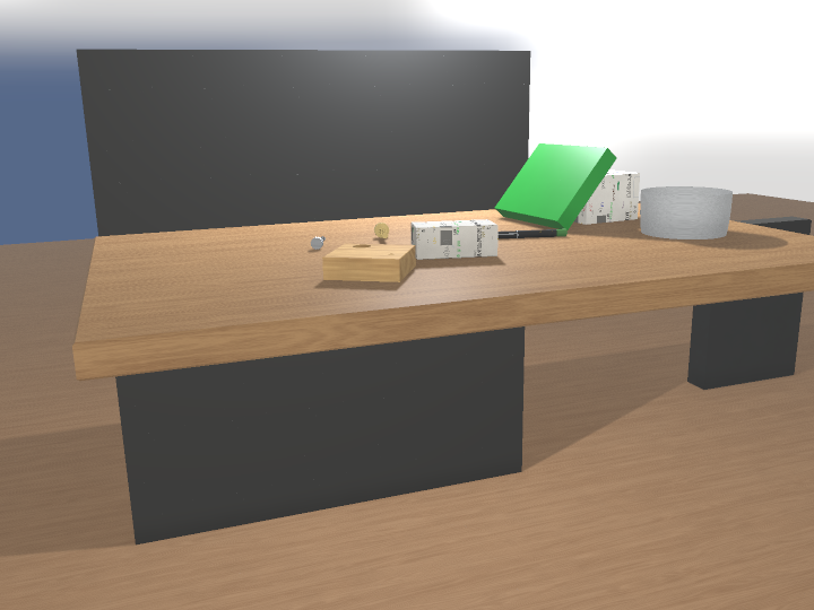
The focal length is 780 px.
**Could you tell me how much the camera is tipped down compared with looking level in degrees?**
15

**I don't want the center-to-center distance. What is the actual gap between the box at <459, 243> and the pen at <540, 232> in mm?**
61

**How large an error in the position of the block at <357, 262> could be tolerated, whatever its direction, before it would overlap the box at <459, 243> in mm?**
31

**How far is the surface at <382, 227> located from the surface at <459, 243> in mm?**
164

